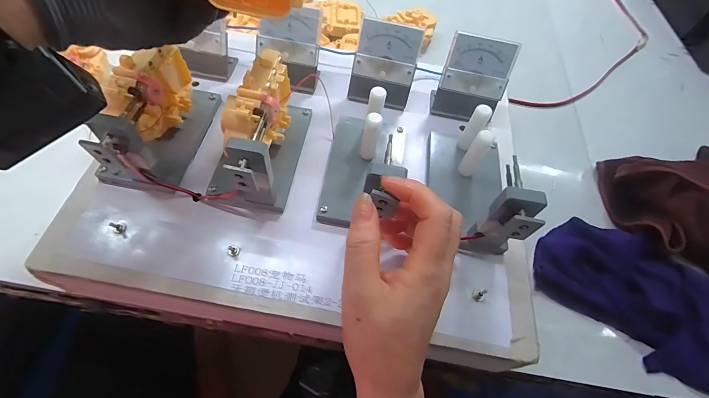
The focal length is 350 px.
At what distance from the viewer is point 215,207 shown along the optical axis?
0.30 m

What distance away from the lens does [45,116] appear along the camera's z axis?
0.17 m

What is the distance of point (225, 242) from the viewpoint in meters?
0.29

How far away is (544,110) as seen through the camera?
0.51m

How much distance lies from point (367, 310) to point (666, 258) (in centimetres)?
34.9

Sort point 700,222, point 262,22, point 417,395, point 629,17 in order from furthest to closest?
1. point 629,17
2. point 700,222
3. point 262,22
4. point 417,395

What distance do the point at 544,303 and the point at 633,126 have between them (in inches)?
13.91

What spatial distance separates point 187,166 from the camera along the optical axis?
31.6 cm

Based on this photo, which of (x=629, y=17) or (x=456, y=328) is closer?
(x=456, y=328)

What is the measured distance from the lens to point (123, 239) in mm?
277

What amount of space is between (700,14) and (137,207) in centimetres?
86.8

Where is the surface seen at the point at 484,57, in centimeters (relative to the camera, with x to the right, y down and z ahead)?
(12.8, -14.1, 34.5)

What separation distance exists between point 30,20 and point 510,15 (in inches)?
26.26

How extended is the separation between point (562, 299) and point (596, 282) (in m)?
0.04

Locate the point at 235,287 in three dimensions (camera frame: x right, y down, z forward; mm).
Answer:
(-94, 69, 268)

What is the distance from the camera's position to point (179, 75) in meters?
0.32

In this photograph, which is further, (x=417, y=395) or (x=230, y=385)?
(x=230, y=385)

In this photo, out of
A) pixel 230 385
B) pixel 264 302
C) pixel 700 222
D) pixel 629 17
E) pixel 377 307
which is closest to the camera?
pixel 377 307

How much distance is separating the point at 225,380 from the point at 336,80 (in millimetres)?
844

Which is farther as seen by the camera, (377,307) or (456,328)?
(456,328)

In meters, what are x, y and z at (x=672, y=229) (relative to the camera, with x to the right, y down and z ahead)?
(0.332, 0.032, 0.374)

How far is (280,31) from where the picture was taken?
34.5 centimetres

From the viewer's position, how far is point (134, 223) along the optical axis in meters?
0.28
